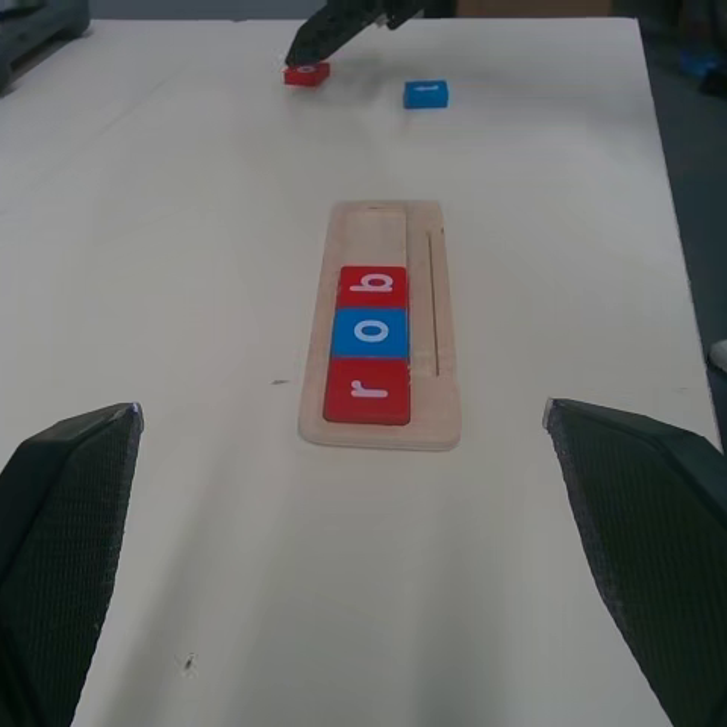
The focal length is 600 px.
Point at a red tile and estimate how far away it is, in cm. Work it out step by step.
Position in the image: (308, 71)
Endpoints: (283, 74), (329, 74)
Apparent span = 329 − 283 = 46 px
Physical span ≈ 3.7 cm
Depth = focal length × physical span / apparent span = 600 × 3.7 / 46 = 48.3 cm
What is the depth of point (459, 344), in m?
0.254
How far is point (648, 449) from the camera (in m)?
0.075
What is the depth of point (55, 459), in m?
0.073
